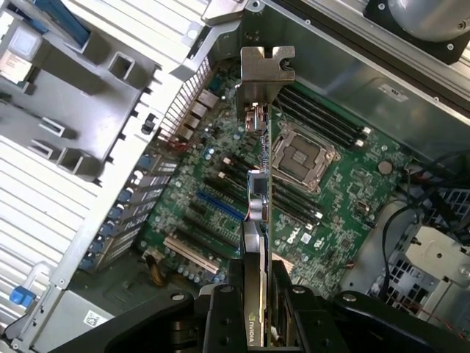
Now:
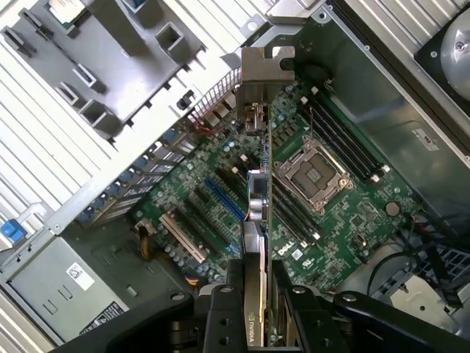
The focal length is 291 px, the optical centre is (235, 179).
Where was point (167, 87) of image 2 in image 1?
[135, 115]
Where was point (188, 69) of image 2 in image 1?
[150, 91]
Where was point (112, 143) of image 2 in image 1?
[99, 183]
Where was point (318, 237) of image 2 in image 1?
[321, 215]
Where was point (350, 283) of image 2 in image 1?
[366, 250]
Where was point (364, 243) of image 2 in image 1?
[367, 208]
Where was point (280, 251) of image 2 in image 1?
[289, 240]
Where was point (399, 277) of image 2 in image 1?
[410, 231]
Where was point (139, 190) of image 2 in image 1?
[136, 221]
